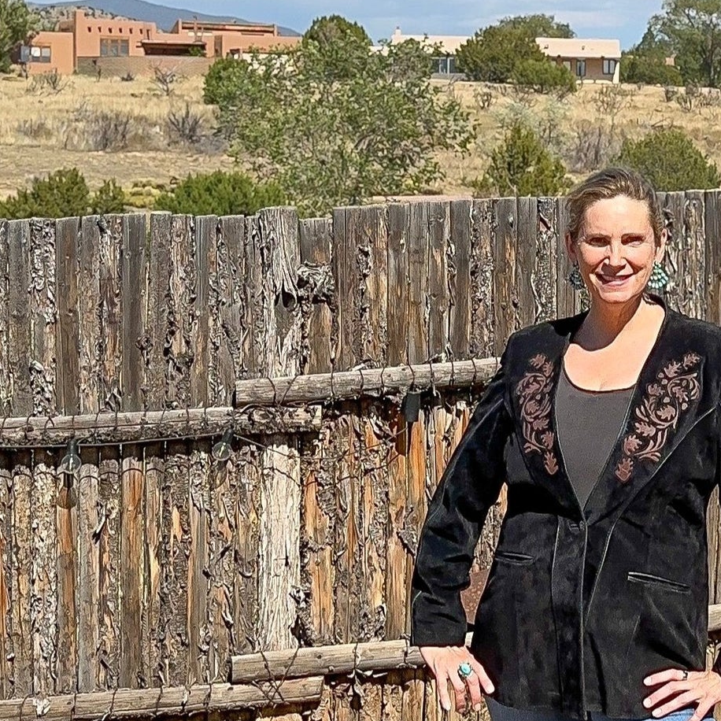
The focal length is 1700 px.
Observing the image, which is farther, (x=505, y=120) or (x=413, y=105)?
(x=505, y=120)

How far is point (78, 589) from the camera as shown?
5931 millimetres

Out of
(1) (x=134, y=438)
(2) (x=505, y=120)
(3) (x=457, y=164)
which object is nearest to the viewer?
(1) (x=134, y=438)

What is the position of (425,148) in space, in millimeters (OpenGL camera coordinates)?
(806, 2601, -21070)

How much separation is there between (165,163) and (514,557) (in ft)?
79.1

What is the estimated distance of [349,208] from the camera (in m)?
6.08

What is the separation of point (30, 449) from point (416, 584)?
2.35 meters

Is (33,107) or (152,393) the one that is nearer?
(152,393)

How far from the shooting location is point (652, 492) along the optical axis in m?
3.52

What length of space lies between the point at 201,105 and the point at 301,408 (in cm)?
3128

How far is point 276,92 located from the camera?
21095 millimetres

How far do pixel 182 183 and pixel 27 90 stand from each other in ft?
75.1

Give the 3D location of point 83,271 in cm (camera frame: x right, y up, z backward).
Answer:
(-94, 30, -589)

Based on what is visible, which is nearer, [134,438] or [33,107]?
[134,438]

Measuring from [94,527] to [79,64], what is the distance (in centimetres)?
4664

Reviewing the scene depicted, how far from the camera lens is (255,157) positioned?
71.4 feet

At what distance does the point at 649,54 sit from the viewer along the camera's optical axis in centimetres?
5259

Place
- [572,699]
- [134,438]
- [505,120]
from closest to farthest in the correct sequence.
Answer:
[572,699]
[134,438]
[505,120]

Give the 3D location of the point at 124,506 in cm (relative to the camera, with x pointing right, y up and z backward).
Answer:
(-82, -51, -595)

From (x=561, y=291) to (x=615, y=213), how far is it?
8.76 feet

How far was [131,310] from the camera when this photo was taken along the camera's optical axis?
5.92 meters

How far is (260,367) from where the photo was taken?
5.97 m

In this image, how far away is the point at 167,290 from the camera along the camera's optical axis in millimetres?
5931
